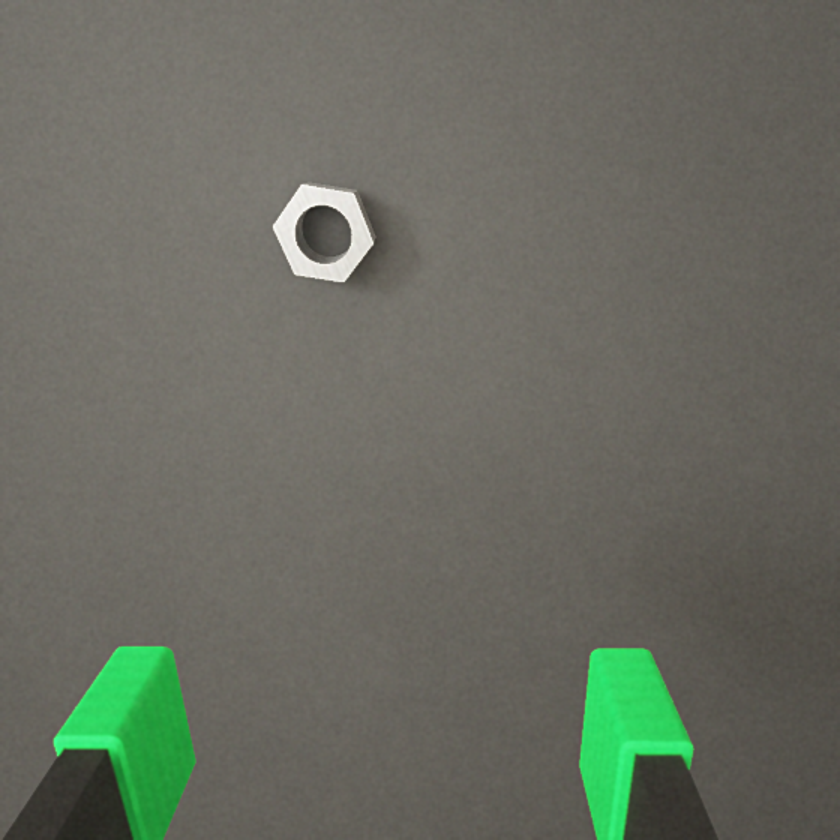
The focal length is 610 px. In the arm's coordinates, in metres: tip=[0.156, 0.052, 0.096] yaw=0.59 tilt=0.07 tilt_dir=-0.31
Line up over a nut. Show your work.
Nut: pixel (302, 249)
Where the gripper would land: (398, 404)
Gap right in the image ≈ -0.026 m
Gap up in the image ≈ 0.056 m
Image right, in the arm's axes = (cos(yaw), sin(yaw)) = (cos(0.59), sin(0.59)) = (0.831, 0.556)
Image up, in the arm's axes = (-sin(yaw), cos(yaw)) = (-0.556, 0.831)
Move = gap right × image right + gap up × image up = -0.026 × (0.831, 0.556) + 0.056 × (-0.556, 0.831) = (-0.053, 0.032) m
Goal = tip + move = (0.156, 0.052) + (-0.053, 0.032) = (0.103, 0.084) m
Length of the move = √((-0.053)² + 0.032²) = 0.062 m
Lined up before the move (within 0.02 m)? 0.062 ≥ 0.02, so no
